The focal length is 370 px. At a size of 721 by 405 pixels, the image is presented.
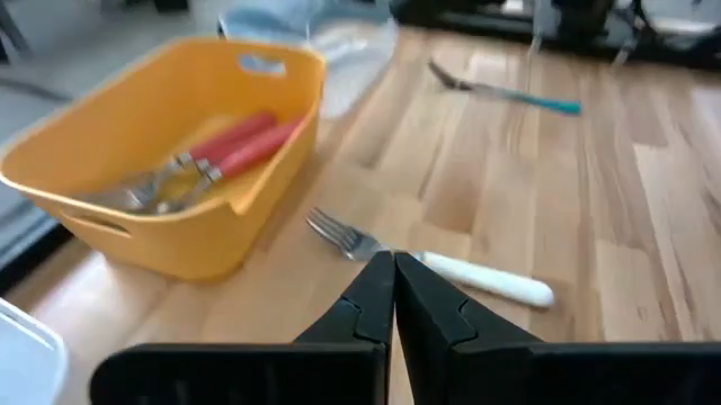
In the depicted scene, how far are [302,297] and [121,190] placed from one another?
16.0 cm

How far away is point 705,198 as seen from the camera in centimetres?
30.3

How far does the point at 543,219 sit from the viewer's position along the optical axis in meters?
0.285

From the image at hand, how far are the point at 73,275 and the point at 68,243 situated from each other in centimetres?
3.2

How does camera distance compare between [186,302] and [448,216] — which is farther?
[448,216]

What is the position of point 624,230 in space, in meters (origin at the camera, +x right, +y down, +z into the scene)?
(0.202, 0.019, 0.279)

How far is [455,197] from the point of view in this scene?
30.2 centimetres

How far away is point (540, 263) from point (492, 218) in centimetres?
4.8

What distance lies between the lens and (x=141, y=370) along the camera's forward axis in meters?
0.034

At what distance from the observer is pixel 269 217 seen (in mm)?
283

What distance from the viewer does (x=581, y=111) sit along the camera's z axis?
0.394 meters

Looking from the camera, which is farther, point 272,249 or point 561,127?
point 561,127

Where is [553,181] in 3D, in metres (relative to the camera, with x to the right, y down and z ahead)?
(0.166, -0.021, 0.316)

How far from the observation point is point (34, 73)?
222.4 cm

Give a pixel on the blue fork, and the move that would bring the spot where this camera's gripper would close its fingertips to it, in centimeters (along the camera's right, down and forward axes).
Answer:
(512, 93), offset (16.0, -14.7, 30.6)

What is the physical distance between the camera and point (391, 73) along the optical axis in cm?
44.7

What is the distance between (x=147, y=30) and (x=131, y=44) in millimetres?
228
